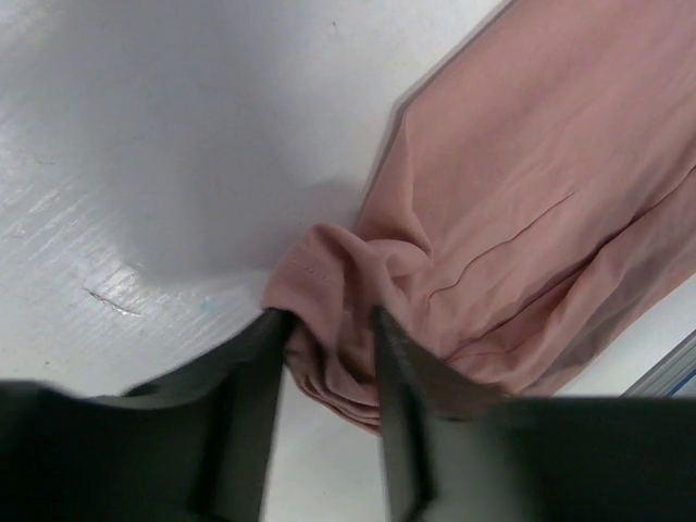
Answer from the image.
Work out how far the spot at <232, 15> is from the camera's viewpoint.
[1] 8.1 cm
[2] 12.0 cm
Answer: [2] 12.0 cm
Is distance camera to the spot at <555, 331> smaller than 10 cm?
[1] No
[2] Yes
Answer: [1] No
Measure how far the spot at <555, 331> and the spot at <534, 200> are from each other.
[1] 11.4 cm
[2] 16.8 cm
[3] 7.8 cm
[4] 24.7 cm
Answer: [3] 7.8 cm
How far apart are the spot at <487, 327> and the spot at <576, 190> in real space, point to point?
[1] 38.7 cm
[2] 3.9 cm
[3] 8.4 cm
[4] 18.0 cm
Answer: [3] 8.4 cm
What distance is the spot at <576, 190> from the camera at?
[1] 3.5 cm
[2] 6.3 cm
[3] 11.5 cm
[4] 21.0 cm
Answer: [4] 21.0 cm
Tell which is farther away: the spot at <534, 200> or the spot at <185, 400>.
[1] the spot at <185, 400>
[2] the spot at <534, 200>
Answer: [2] the spot at <534, 200>
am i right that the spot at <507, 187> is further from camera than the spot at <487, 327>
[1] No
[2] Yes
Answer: [1] No
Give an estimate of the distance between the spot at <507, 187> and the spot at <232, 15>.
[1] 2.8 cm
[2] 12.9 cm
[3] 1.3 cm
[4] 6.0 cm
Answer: [2] 12.9 cm
